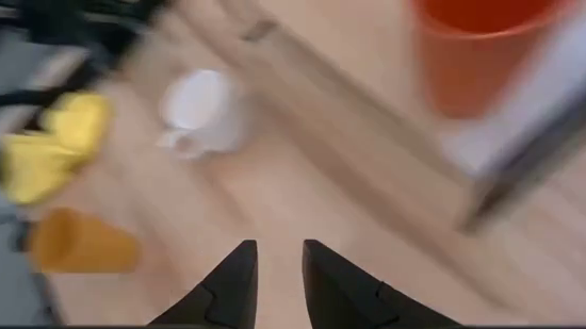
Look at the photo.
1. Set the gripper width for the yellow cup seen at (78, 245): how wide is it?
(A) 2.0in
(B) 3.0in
B
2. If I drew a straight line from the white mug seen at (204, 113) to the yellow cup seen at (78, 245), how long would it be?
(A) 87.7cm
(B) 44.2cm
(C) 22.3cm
C
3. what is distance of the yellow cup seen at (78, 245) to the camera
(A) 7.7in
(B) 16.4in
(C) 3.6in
B
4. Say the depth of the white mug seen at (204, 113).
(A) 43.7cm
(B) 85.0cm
A
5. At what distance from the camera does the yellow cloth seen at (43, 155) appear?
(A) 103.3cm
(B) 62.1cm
B
